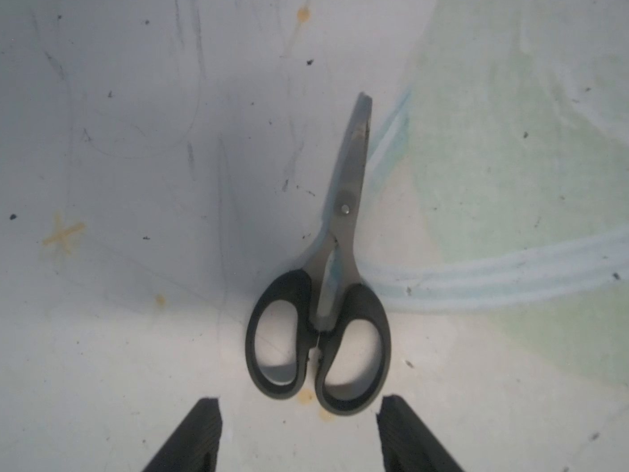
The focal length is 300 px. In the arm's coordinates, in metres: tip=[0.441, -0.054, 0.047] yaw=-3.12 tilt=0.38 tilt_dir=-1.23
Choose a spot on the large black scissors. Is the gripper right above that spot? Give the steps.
Large black scissors: pixel (322, 326)
Going straight down, the gripper lands at: (309, 348)
Offset right in the picture ≈ 0.005 m
Offset up in the picture ≈ 0.009 m
Picture right, in the arm's axes = (cos(yaw), sin(yaw)) = (cos(-3.12), sin(-3.12)) = (-1.000, -0.022)
Picture up, in the arm's axes = (-sin(yaw), cos(yaw)) = (0.022, -1.000)
Move = offset right × picture right + offset up × picture up = 0.005 × (-1.000, -0.022) + 0.009 × (0.022, -1.000) = (-0.005, -0.009) m
Target = tip + move = (0.441, -0.054) + (-0.005, -0.009) = (0.436, -0.063) m
Length of the move = √((-0.005)² + (-0.009)²) = 0.010 m
Lined up (within 0.02 m)? 0.010 < 0.02, so yes
